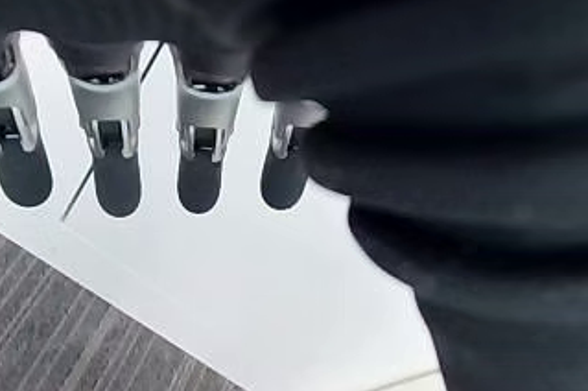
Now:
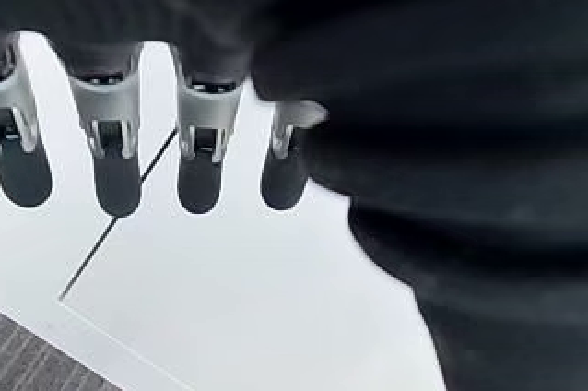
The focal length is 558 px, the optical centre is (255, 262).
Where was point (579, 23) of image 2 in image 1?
on the gripper
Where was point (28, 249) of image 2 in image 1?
hidden
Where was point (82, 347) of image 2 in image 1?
[86, 271]
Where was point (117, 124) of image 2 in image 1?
on the gripper
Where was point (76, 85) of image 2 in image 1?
on the gripper
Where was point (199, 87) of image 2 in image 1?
on the gripper
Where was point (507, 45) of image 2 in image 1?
on the gripper
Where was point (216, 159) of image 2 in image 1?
on the gripper
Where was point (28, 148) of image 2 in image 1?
on the gripper
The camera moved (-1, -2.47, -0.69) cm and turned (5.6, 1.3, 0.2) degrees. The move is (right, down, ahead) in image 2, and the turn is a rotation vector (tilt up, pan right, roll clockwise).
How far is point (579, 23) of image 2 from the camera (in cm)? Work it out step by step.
Same point in image 1: it moves with the camera, so can't triangulate
Depth ≈ 5.2 cm
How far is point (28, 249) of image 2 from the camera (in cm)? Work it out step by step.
Same point in image 1: hidden, so can't triangulate
Depth ≈ 52.1 cm
